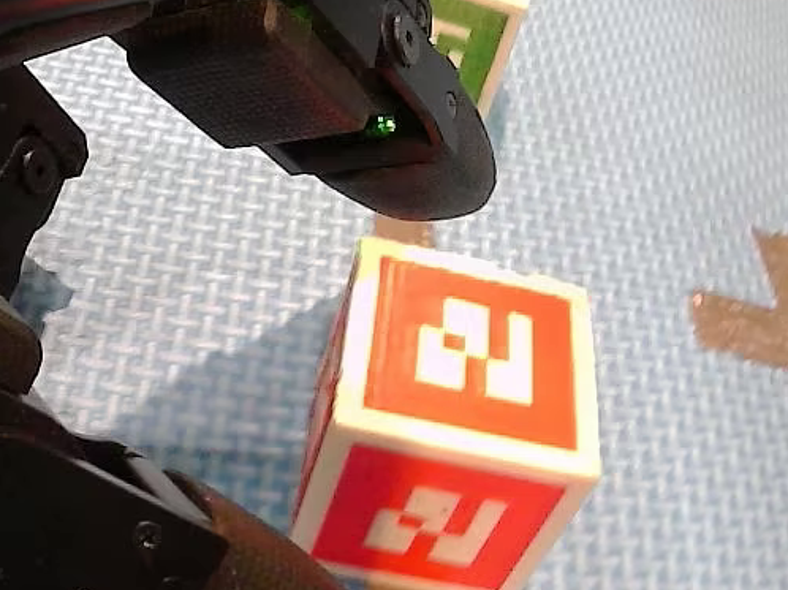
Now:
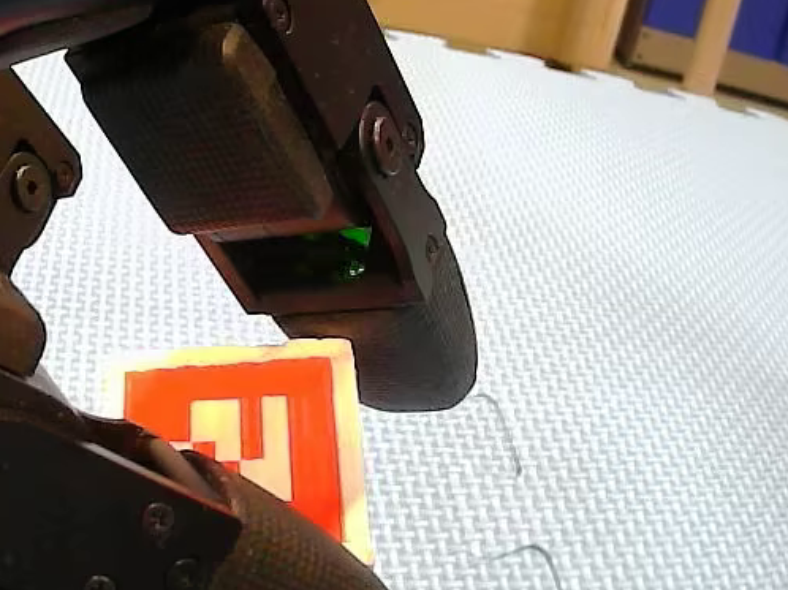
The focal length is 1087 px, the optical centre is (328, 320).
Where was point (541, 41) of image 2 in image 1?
out of view
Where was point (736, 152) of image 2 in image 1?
out of view
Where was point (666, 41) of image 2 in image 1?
out of view
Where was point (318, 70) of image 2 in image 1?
moved
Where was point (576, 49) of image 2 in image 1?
out of view
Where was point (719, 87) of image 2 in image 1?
out of view
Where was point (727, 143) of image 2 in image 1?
out of view
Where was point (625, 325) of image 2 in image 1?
out of view
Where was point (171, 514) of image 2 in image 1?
on the gripper
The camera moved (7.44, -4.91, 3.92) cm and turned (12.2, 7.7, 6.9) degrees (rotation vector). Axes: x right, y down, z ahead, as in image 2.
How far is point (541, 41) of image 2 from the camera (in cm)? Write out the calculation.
Match in image 1: out of view, so can't triangulate
Depth ≈ 255.4 cm
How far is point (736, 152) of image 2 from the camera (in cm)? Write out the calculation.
Match in image 1: out of view, so can't triangulate
Depth ≈ 50.5 cm
